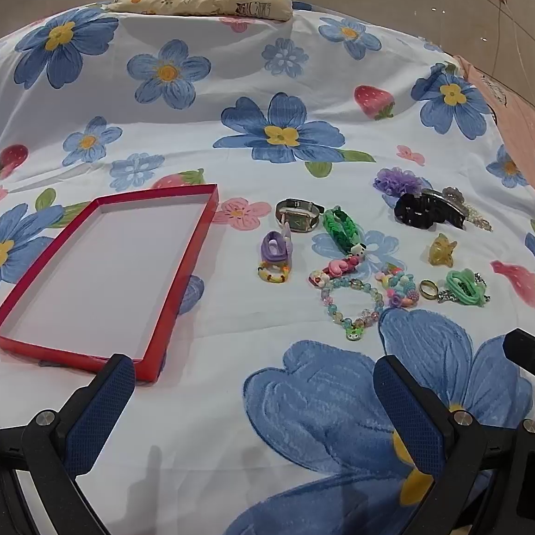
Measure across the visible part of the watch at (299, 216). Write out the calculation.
Actual size ≈ 5.6 cm
Edge pixels: (275, 211), (319, 220)
Size in pixels = sqrt((319 - 275)^2 + (220 - 211)^2) = 45 px
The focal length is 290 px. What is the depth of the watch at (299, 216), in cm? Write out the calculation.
Distance = focal length * actual size / size in pixels = 290 * 5.6 / 45 = 36.1 cm
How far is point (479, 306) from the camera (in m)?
0.233
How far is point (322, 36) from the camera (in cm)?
50.2
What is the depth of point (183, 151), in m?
0.508
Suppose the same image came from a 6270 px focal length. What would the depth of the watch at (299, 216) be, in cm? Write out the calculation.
Distance = focal length * actual size / size in pixels = 6270 * 5.6 / 45 = 780.3 cm
